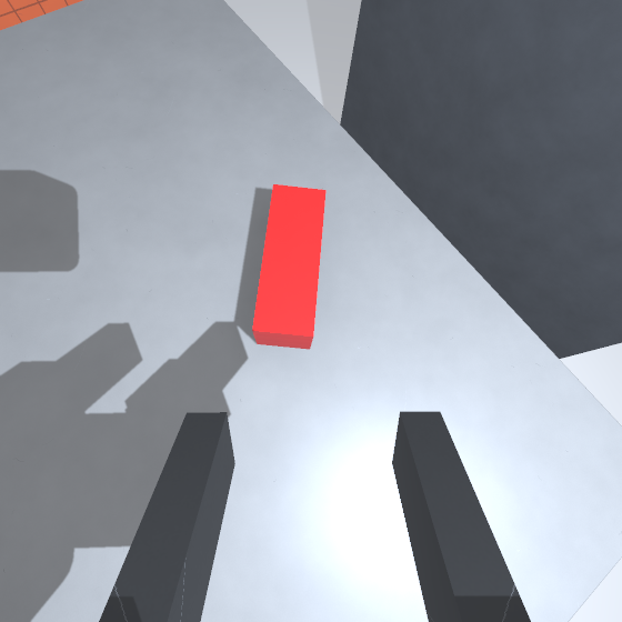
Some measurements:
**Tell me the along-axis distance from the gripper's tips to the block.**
Around 7.6 inches forward.

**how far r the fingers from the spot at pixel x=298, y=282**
The gap is 7.3 inches.

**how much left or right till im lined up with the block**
Should be 0.7 inches to the left.

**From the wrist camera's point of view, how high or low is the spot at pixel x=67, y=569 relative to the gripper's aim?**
Estimate: 7.7 inches down.

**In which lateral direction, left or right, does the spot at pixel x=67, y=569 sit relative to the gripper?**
left

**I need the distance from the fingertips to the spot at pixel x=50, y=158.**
It measures 16.5 inches.

